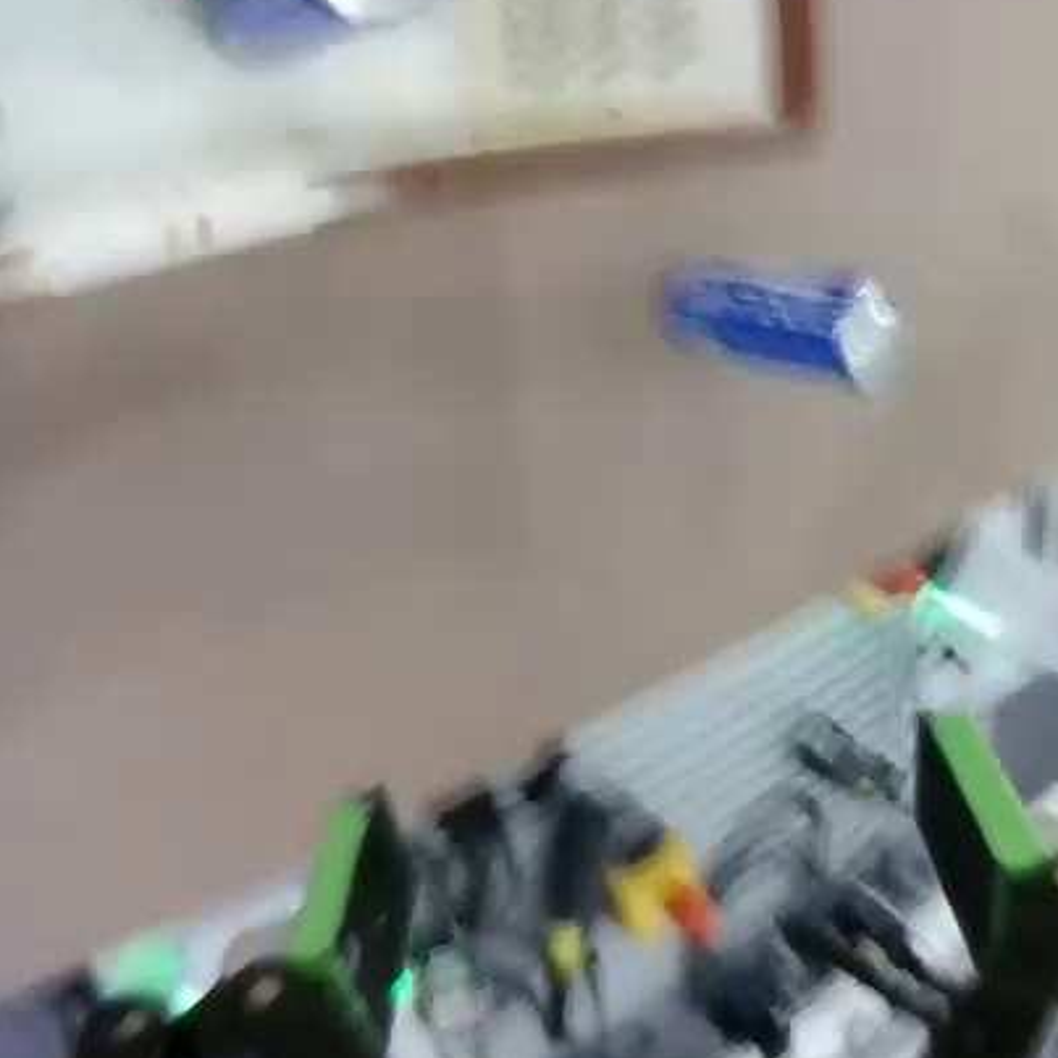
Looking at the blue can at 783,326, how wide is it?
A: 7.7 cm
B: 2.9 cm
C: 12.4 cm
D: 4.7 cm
D
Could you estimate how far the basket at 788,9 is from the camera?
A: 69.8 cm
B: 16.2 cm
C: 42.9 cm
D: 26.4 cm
D
